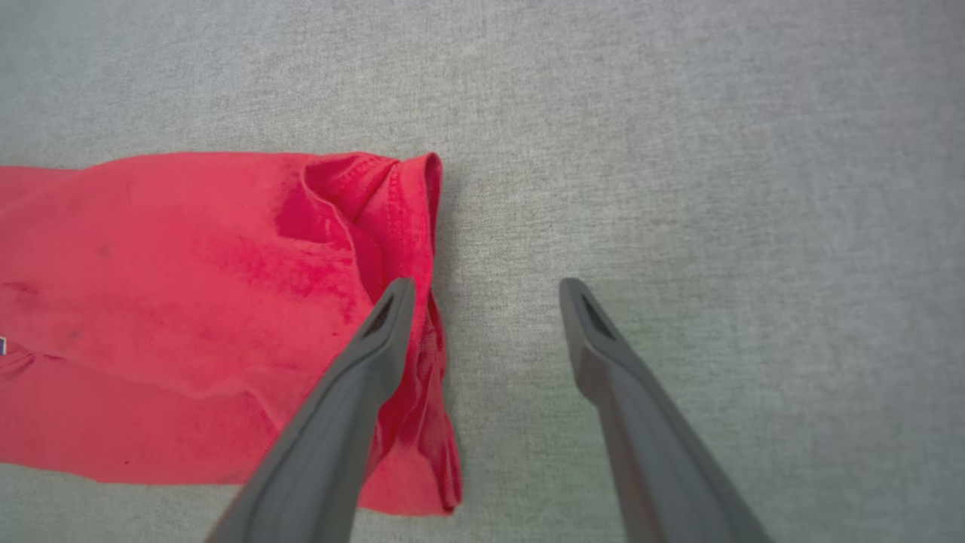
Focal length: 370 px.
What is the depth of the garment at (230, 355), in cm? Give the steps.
Actual span ≈ 13.3 cm
Edge pixels: (230, 154), (230, 483)
Span in pixels = 483 − 154 = 329 px
Depth = focal length × actual span / span in pixels = 370 × 13.3 / 329 = 15.0 cm
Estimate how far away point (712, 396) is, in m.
0.118
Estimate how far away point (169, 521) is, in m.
0.155
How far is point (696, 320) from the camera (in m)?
0.122
